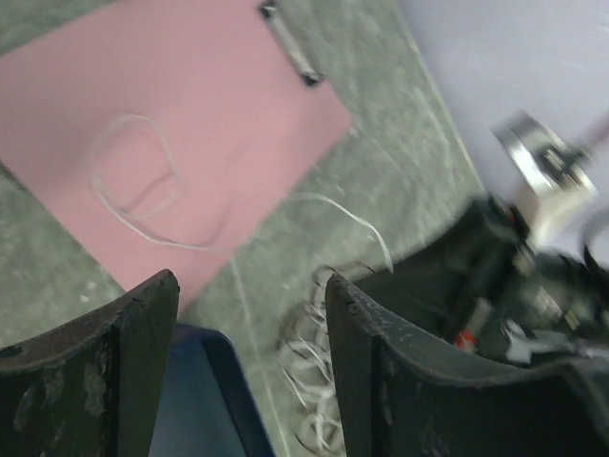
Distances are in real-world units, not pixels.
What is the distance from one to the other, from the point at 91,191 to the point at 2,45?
0.114 metres

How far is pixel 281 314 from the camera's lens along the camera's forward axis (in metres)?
0.385

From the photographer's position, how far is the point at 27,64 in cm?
26.9

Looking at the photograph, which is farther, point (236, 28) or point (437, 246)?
point (236, 28)

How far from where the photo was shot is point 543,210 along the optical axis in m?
0.259

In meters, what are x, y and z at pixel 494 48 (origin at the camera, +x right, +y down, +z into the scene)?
(0.260, -0.249, 0.589)

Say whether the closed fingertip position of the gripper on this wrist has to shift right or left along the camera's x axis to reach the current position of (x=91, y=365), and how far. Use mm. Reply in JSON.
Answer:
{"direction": "left", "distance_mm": 20}

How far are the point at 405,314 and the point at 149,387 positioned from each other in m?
0.236

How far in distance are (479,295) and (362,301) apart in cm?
19.9

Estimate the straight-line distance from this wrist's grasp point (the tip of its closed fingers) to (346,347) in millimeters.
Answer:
50

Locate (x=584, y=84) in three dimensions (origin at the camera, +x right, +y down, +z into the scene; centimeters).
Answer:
(36.0, -18.6, 56.1)

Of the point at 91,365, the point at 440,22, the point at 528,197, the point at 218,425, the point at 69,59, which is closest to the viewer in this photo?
the point at 91,365

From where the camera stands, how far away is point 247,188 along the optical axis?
1.233 ft

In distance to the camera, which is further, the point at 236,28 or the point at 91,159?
the point at 236,28

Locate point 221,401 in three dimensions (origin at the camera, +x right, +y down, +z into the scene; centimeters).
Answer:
(-6.9, 14.3, 33.4)

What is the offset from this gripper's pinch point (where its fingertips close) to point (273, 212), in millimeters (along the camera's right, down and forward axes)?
(-11, -33, 246)

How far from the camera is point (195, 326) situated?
298 millimetres

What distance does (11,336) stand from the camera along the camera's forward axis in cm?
24.6

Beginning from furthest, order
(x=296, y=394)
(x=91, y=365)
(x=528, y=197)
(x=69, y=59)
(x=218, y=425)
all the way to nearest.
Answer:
1. (x=296, y=394)
2. (x=218, y=425)
3. (x=69, y=59)
4. (x=528, y=197)
5. (x=91, y=365)

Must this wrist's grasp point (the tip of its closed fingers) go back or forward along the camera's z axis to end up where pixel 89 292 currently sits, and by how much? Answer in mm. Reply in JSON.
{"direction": "forward", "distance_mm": 132}

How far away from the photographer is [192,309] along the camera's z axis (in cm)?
32.9

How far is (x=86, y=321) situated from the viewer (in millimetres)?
91

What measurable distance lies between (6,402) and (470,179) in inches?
26.15

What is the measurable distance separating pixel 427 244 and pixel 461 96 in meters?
0.429

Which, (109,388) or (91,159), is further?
(91,159)

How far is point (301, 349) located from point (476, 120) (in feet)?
1.563

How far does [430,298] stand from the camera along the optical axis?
0.304 metres
